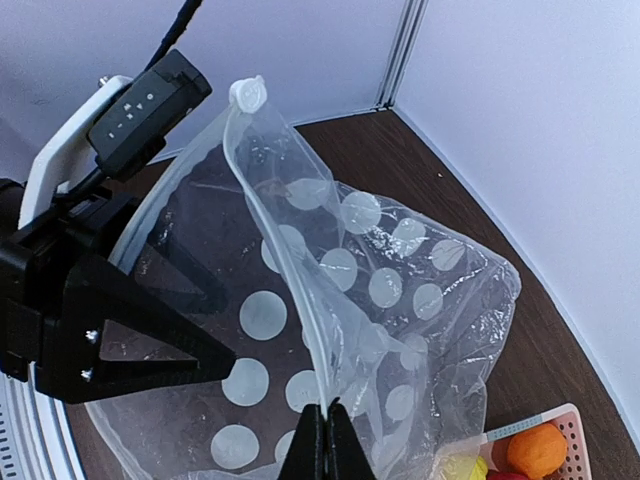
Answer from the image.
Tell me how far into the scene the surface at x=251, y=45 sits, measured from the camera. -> roughly 484 mm
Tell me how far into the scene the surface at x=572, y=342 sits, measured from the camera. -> roughly 438 mm
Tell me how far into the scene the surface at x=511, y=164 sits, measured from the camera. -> roughly 513 mm
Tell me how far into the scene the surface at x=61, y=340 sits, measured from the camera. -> roughly 93 mm
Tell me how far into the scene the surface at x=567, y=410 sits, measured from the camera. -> roughly 290 mm
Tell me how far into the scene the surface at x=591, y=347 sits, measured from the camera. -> roughly 435 mm
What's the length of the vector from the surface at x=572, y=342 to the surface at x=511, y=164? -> roughly 320 mm
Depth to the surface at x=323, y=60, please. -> roughly 583 mm
